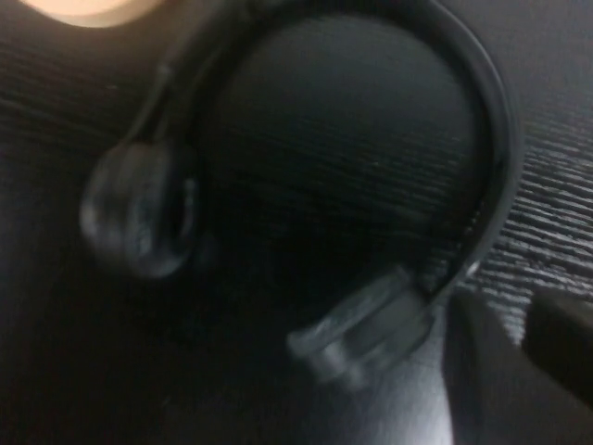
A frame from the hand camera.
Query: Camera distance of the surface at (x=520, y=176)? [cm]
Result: 29.6
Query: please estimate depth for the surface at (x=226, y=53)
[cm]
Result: 31.5
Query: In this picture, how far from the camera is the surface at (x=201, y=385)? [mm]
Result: 310
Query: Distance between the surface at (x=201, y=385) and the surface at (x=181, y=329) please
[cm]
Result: 3.2
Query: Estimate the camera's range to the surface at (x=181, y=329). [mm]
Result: 312
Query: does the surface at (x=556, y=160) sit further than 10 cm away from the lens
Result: yes
